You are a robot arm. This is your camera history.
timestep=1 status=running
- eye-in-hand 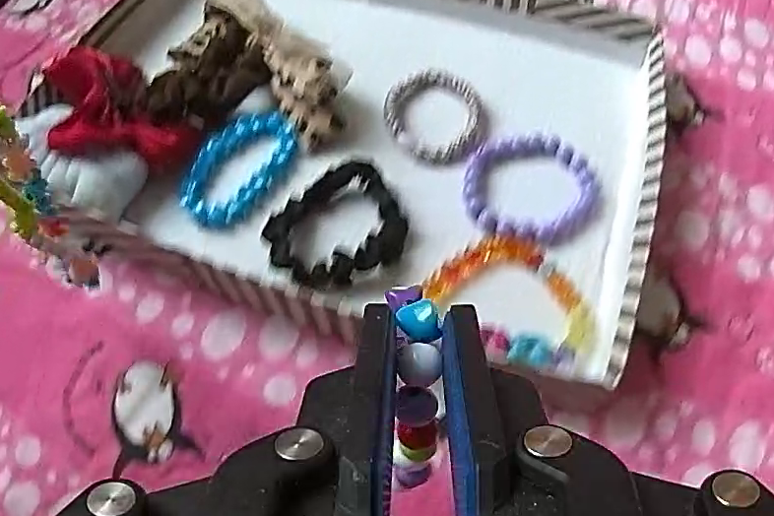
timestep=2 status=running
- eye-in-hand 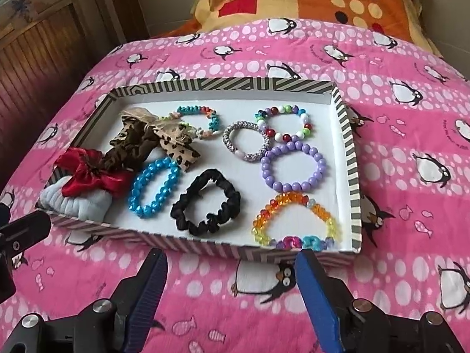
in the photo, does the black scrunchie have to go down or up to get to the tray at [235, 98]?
up
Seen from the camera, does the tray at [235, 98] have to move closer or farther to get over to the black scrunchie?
closer
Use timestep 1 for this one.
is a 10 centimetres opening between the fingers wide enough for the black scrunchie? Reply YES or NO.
YES
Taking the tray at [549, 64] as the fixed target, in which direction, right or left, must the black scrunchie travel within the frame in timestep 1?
right
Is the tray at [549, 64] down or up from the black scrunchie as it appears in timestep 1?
up
